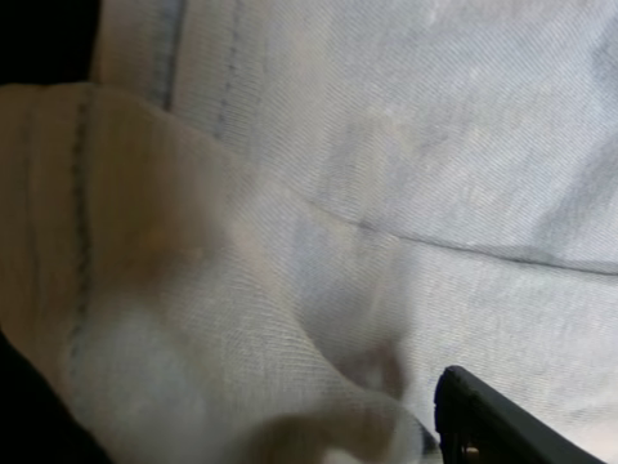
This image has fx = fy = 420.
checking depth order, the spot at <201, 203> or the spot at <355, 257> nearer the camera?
the spot at <201, 203>

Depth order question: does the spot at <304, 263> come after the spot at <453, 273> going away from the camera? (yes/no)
no

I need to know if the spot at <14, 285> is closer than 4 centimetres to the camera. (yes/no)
no

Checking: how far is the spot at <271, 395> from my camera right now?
8.8 centimetres

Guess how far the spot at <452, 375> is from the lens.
9.3 centimetres

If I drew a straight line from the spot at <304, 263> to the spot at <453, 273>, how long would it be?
4.7 centimetres

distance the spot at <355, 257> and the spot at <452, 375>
3.5 centimetres

